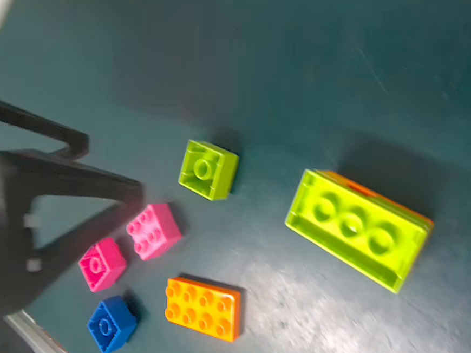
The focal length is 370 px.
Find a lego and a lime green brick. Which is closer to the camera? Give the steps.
Lego: pixel (372, 232), depth ≈ 18.6 cm
Lime green brick: pixel (209, 164), depth ≈ 26.7 cm
Compare the depths: 18.6 < 26.7
Closer: lego
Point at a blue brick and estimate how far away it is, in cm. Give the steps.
Location: (112, 324)
Edges: (98, 305), (124, 343)
Apparent size = √((124 − 98)² + (343 − 305)²) = 46 px
Physical size ≈ 3.9 cm
Distance = focal length × physical size ÷ apparent size = 370 × 3.9 ÷ 46 = 31.4 cm
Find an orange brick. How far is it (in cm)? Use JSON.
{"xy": [202, 308], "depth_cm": 27.8}
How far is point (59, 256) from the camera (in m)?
0.178
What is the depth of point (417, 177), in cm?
21.1
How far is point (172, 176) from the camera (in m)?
0.309
